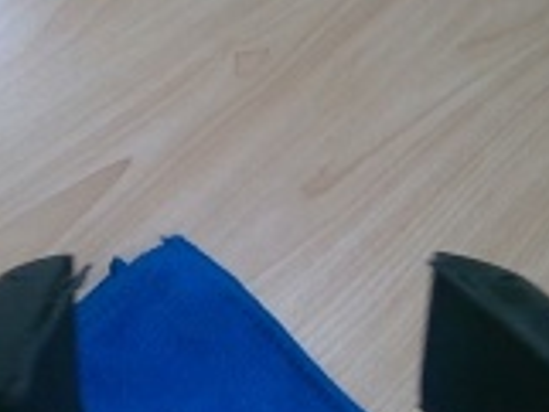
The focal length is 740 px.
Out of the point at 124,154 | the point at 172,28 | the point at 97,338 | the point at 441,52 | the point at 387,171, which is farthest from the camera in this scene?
the point at 441,52

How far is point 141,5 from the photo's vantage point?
31.0cm

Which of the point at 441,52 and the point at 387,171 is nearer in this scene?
the point at 387,171

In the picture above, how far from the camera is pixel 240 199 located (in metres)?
0.257

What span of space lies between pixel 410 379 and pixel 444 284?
136 millimetres

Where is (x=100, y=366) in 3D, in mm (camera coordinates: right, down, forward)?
(-50, 46, 204)

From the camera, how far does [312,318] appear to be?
23.3 cm

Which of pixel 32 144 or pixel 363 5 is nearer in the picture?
pixel 32 144

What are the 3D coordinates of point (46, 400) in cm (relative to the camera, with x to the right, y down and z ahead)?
(-2.4, 2.1, 7.5)

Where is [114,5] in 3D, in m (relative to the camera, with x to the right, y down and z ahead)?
(-0.067, -0.083, 0.306)

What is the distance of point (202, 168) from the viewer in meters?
0.261

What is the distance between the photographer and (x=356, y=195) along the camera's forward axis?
26.9cm

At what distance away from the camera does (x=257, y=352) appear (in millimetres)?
218

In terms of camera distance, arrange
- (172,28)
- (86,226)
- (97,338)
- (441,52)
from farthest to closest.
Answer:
(441,52) > (172,28) > (86,226) > (97,338)

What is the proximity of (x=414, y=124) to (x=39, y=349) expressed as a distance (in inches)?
9.57

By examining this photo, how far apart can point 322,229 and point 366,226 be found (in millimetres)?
16

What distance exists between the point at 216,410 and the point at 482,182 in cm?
14.1

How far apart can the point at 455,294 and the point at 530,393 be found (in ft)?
0.061

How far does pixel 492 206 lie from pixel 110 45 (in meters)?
0.156

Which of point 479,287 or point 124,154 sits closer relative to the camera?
point 479,287

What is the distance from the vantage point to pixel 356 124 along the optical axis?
292mm

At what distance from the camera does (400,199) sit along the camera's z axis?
10.76 inches

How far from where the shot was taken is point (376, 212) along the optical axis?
266 millimetres
